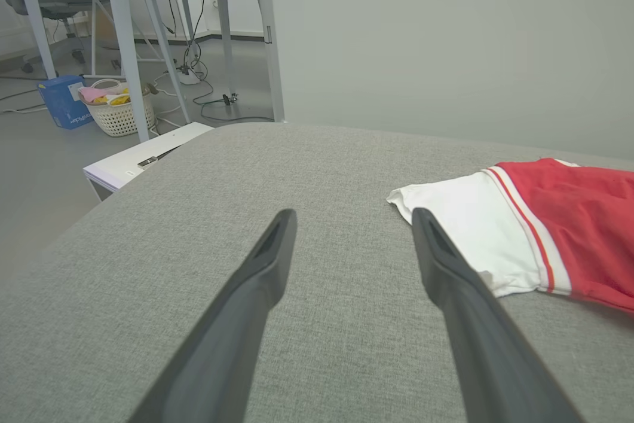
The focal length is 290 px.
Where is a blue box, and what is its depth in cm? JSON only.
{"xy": [67, 109], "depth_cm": 118.6}
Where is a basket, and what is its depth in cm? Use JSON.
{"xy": [115, 119], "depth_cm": 112.2}
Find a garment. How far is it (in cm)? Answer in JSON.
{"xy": [619, 230], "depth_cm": 19.6}
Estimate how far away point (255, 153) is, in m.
0.366
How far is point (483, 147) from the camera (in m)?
0.394
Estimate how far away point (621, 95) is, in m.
0.509
